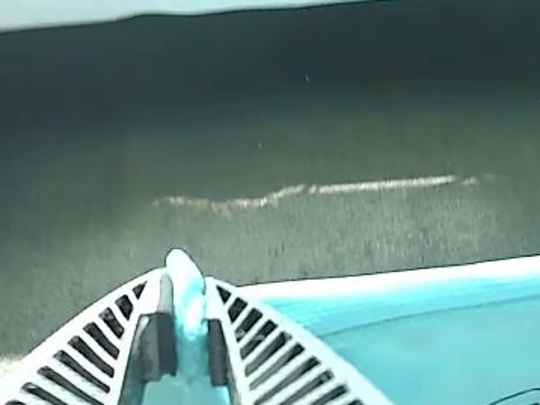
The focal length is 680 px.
<question>Let me know the depth of the surface at (347,244). (Unit: mm)</question>
<answer>~472 millimeters</answer>
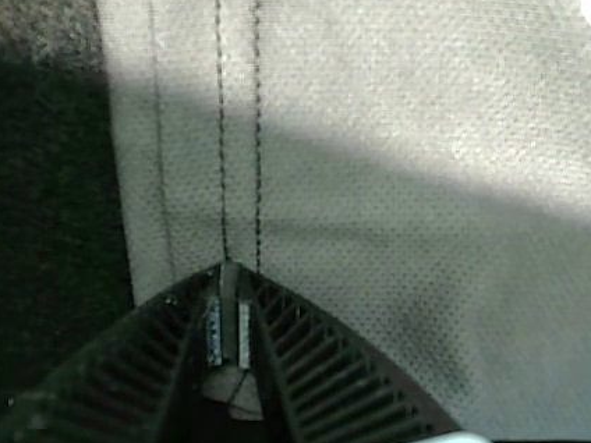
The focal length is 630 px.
<question>Let me know the depth of the shirt @ (443,128). (Unit: mm)</question>
<answer>~126 millimeters</answer>
